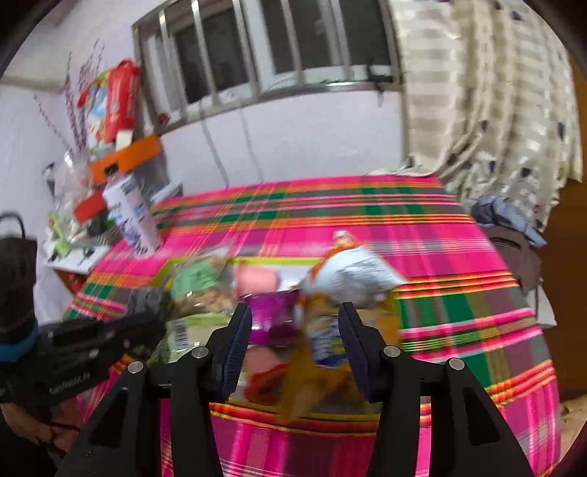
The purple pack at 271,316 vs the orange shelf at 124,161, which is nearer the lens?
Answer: The purple pack is closer.
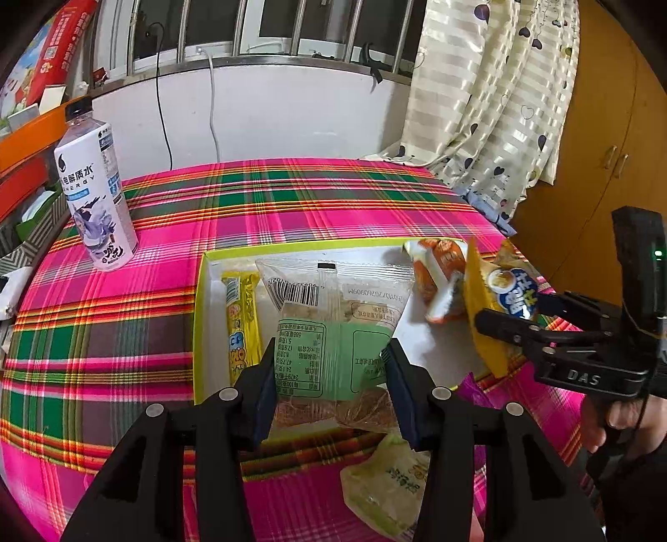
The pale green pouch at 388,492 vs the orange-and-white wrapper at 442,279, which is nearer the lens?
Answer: The pale green pouch is closer.
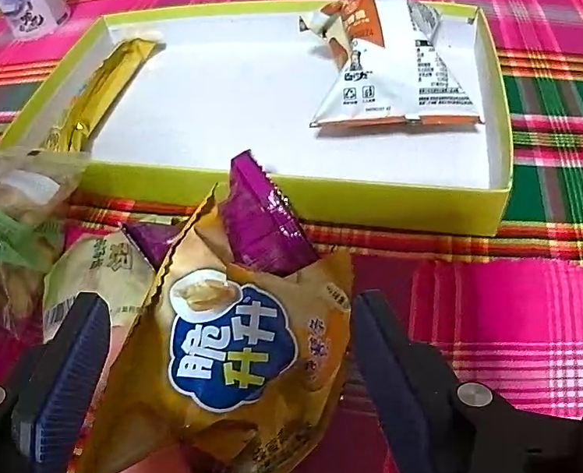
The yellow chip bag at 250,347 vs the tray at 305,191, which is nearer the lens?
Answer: The yellow chip bag is closer.
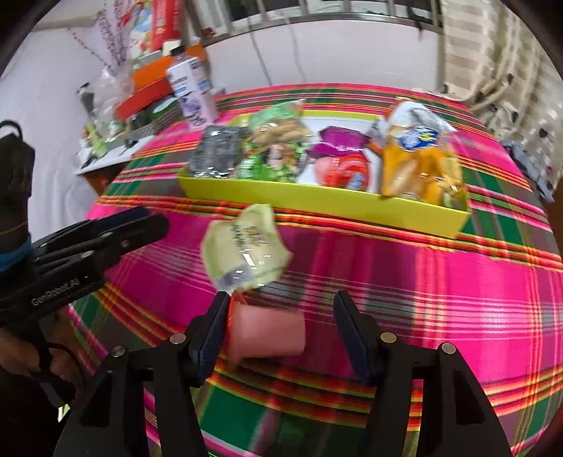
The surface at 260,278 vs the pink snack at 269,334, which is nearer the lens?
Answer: The pink snack at 269,334 is closer.
